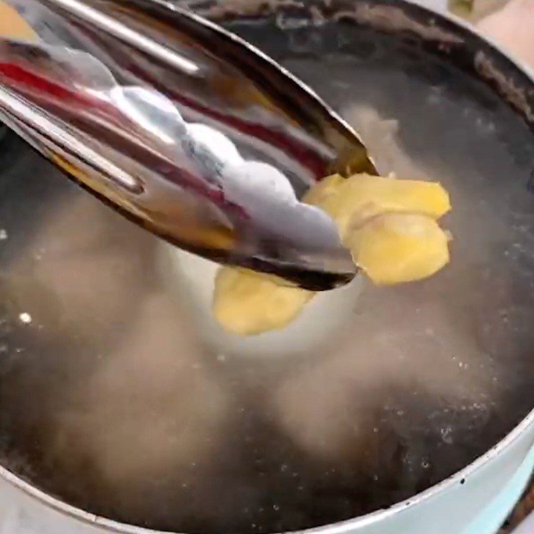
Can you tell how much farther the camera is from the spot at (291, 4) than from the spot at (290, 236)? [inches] It's 3.2 in farther away.
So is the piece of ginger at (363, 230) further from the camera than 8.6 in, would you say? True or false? True
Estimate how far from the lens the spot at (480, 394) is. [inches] It's about 14.7 in away.
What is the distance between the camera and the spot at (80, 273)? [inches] That's 16.2 in.
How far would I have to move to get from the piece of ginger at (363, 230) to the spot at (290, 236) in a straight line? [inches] Looks like 0.8 in.
